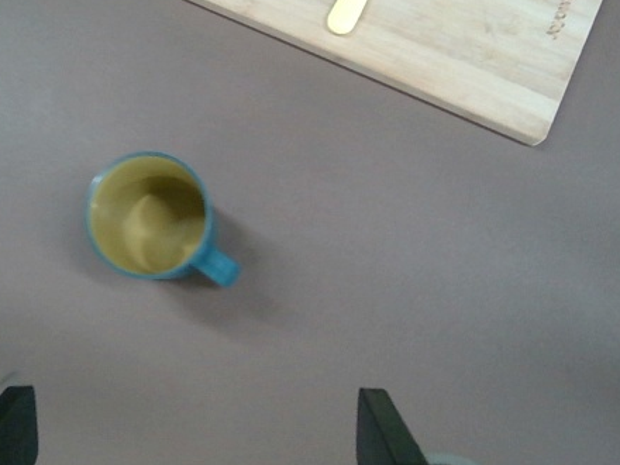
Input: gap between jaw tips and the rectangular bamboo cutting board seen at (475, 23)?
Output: Something like 41.3 cm.
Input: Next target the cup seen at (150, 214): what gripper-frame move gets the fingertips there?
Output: 5.6 cm left, 3.6 cm up and 28.3 cm forward from the fingertips.
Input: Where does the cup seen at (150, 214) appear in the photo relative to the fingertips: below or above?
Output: In the photo, the cup seen at (150, 214) is above the fingertips.
